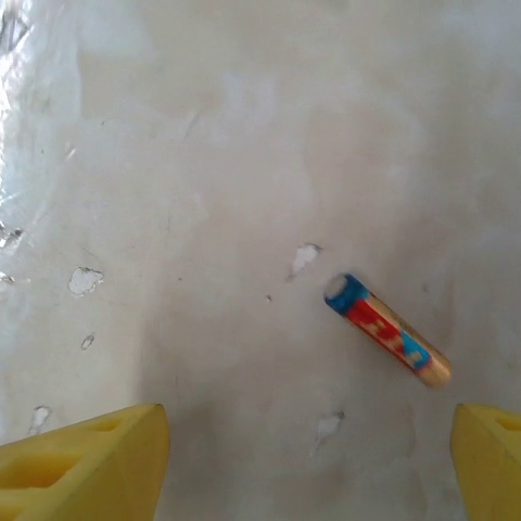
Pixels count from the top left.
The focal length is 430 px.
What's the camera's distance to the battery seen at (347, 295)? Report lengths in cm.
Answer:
11.1 centimeters.
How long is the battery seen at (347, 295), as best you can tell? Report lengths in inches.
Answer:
1.8 inches.
